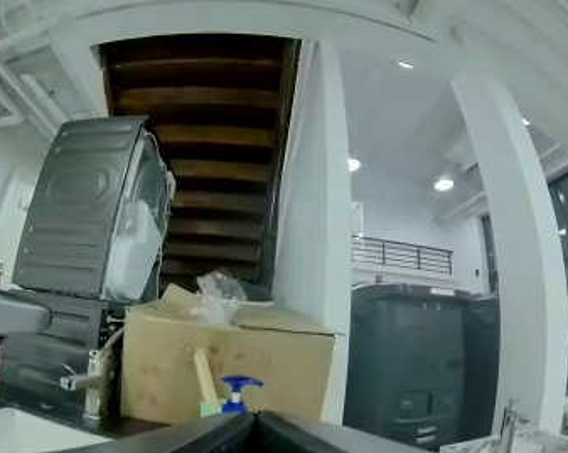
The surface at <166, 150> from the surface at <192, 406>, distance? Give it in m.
around 1.93 meters

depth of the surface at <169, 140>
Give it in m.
around 1.83 meters

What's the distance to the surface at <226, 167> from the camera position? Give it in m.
around 2.04 meters

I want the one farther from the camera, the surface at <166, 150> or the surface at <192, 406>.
the surface at <166, 150>

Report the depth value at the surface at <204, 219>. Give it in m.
around 2.34 meters

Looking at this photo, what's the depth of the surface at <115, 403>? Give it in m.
around 0.47 meters

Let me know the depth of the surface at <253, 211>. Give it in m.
around 2.21 meters

